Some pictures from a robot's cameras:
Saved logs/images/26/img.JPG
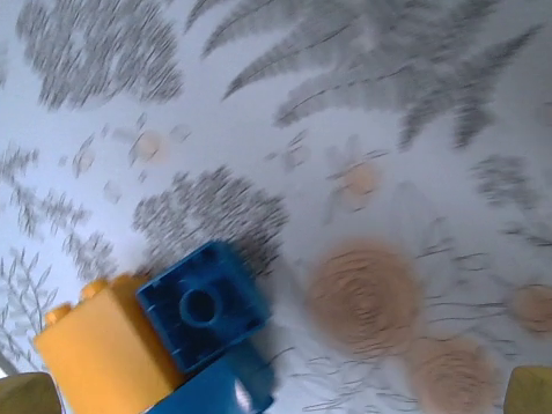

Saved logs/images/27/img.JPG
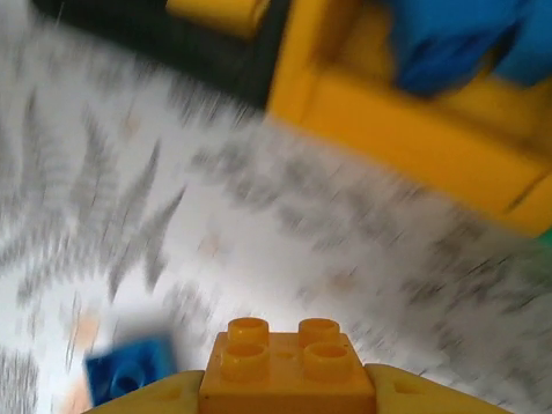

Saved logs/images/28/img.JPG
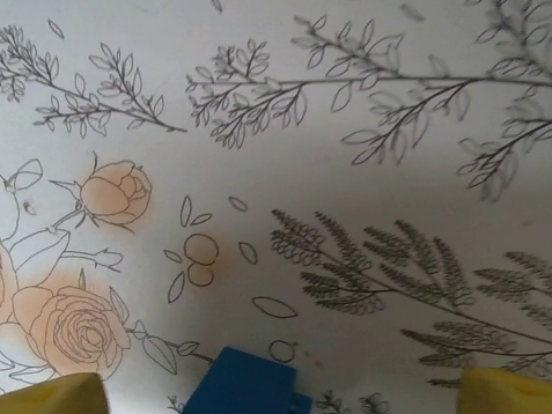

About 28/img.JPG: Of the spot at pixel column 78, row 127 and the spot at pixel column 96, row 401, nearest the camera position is the spot at pixel column 96, row 401.
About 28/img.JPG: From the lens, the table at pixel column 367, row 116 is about 10 cm away.
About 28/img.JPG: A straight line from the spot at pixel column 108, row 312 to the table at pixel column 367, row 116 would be 8 cm long.
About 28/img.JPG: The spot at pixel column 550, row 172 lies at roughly 10 cm from the camera.
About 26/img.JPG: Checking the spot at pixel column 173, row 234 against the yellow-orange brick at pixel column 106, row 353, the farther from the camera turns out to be the spot at pixel column 173, row 234.
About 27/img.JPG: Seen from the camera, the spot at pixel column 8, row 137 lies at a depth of 23 cm.
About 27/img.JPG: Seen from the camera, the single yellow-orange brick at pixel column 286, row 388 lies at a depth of 8 cm.
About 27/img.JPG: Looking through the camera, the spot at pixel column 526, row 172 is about 17 cm away.
